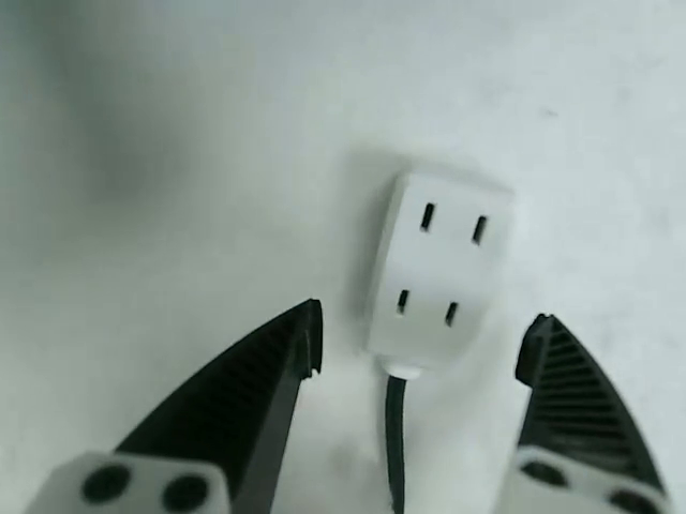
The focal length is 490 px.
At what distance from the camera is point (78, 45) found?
0.518 feet

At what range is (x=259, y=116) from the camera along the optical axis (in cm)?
15.3

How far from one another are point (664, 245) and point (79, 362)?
0.675ft

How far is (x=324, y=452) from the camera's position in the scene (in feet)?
0.590

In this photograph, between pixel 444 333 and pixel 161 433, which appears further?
pixel 444 333

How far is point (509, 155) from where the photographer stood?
14.0 centimetres

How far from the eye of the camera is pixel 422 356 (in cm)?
15.1

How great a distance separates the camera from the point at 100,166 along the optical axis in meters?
0.168

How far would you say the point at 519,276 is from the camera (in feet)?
0.487

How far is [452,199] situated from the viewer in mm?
139

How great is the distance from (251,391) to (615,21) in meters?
0.130

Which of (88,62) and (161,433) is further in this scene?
(88,62)

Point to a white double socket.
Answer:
[438,269]

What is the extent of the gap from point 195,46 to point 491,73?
8.9 cm

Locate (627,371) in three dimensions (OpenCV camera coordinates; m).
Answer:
(0.089, 0.037, 0.149)

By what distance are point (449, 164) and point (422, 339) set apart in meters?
0.054

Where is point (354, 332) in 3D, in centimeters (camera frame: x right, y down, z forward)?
(0.6, 2.8, 16.6)
